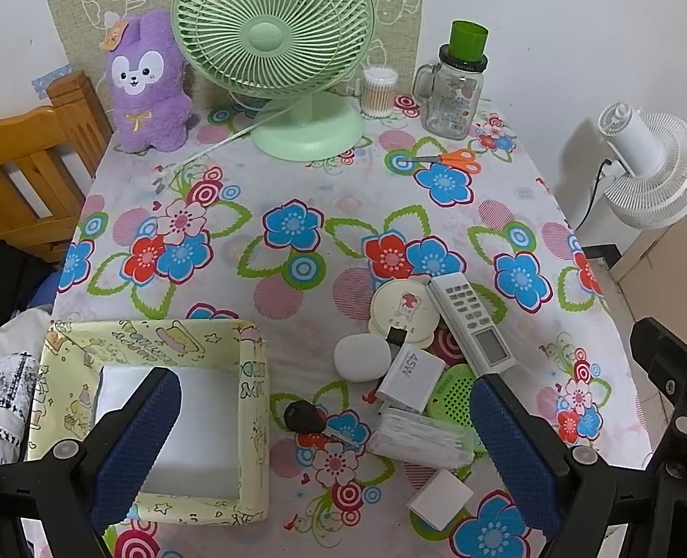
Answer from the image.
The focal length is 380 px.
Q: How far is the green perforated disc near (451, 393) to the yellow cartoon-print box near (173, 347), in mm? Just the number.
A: 262
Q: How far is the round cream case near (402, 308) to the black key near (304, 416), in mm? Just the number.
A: 150
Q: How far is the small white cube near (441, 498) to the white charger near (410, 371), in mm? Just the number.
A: 123
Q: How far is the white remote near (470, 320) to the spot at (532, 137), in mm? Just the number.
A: 621
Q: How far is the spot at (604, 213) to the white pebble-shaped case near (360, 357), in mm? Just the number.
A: 1202
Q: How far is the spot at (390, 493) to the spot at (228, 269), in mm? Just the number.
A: 296
